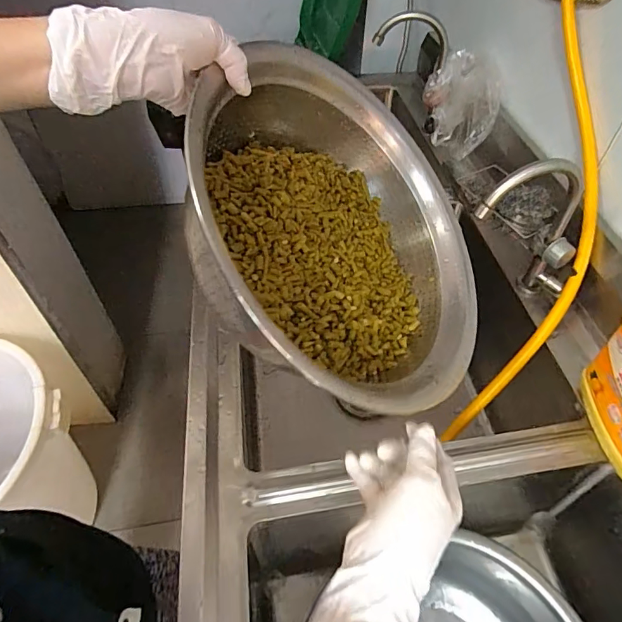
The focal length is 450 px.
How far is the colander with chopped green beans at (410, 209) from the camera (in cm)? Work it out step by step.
Edge pixels: (241, 46), (425, 412)
Actual size ≈ 41.2 cm
Size in the image = √((425 − 241)² + (412 − 46)²) = 410 px
Depth = focal length × actual size / size in the image = 450 × 41.2 / 410 = 45.2 cm
